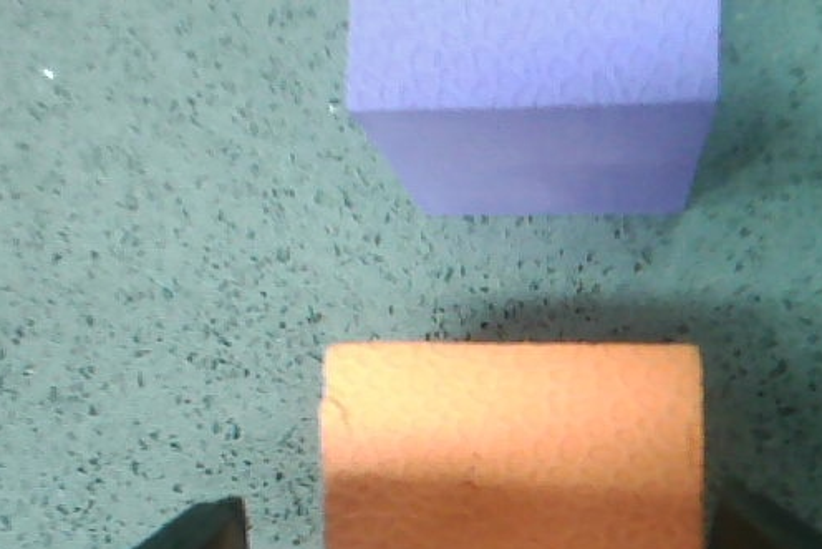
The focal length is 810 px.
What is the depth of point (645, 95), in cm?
12.8
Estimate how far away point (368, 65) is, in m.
0.14
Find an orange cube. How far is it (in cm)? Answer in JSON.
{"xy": [514, 533], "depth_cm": 12.3}
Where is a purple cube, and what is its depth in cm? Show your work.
Position in the image: (527, 100)
Opposite edges: (348, 107), (715, 107)
Size in the image = 715 - 348 = 367 px
Real size ≈ 6.0 cm
Distance from the camera = focal length × real size / size in the image = 810 × 6.0 / 367 = 13.2 cm
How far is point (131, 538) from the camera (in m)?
0.20
